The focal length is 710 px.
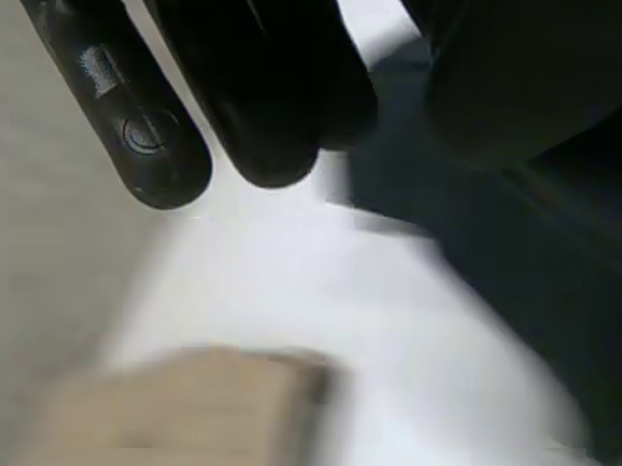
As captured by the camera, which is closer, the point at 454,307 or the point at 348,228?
the point at 454,307

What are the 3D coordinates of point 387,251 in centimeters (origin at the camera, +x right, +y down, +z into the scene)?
(4.4, 1.1, 40.6)

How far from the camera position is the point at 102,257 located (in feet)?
2.311

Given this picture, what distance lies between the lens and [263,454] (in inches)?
14.55

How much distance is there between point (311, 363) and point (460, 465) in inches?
3.86

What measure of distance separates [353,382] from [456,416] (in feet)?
0.261

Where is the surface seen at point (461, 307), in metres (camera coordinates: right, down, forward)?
(0.072, 0.036, 0.336)

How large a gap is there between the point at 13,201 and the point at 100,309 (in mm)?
132

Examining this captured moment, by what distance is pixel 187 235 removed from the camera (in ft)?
2.349

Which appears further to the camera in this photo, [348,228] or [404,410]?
[348,228]

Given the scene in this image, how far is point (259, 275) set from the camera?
1.748 feet

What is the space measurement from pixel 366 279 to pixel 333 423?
8.6cm

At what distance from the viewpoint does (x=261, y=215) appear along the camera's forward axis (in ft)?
1.905

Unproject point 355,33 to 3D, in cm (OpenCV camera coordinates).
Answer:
(3.8, -17.0, 59.4)

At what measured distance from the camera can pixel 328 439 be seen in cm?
36.6

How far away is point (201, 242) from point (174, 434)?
0.262 meters

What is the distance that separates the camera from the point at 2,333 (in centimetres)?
67.2

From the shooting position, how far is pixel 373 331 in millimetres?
383

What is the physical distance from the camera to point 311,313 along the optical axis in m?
0.444

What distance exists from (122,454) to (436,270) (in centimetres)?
24.5

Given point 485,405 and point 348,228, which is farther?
point 348,228
